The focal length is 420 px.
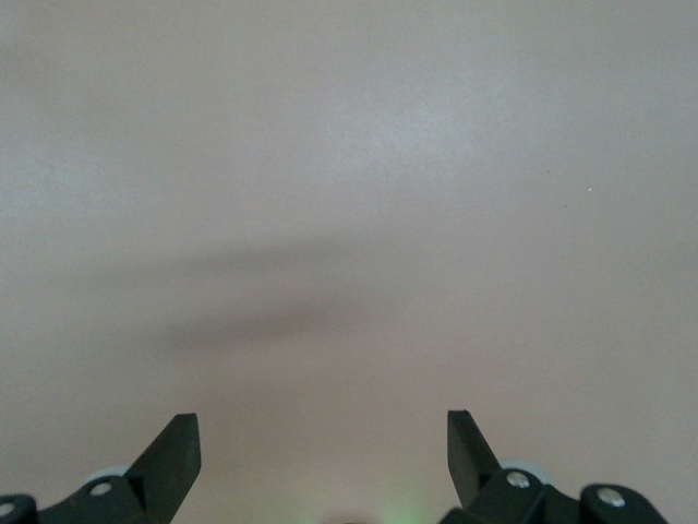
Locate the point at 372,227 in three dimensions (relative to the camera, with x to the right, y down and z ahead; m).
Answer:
(0.030, -0.052, 0.612)

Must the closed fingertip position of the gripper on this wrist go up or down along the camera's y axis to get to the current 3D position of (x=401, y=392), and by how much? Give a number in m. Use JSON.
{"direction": "down", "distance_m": 0.143}

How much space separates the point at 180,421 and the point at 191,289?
0.53 metres

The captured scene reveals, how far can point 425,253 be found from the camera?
2.033 ft

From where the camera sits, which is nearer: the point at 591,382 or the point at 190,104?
the point at 190,104

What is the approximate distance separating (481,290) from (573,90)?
0.998 feet

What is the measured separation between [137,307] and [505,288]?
556mm

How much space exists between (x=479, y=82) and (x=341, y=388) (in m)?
0.49

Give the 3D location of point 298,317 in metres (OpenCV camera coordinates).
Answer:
(-0.081, 0.081, 0.641)

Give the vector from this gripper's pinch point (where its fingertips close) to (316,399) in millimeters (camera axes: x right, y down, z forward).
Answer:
(-45, 155, 504)

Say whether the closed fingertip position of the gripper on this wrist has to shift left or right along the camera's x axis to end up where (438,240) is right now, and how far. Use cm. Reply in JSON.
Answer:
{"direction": "right", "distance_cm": 13.8}

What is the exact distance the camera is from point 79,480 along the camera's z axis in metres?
0.70

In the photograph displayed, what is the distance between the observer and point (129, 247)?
2.031 ft

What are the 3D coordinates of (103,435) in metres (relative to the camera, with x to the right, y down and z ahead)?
(-0.407, 0.280, 0.685)

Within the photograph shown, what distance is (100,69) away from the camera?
570mm

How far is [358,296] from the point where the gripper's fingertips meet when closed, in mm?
470

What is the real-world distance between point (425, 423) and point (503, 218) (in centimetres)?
34.2

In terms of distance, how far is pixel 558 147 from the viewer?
1.930 feet

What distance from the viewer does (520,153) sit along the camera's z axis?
59.0cm

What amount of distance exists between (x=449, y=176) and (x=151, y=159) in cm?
42.3

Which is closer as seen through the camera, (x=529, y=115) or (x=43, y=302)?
(x=529, y=115)

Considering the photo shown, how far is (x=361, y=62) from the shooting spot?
567 millimetres

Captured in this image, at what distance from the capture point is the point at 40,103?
57.9 centimetres

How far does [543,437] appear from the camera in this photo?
2.232 ft

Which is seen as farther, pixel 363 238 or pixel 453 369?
pixel 453 369
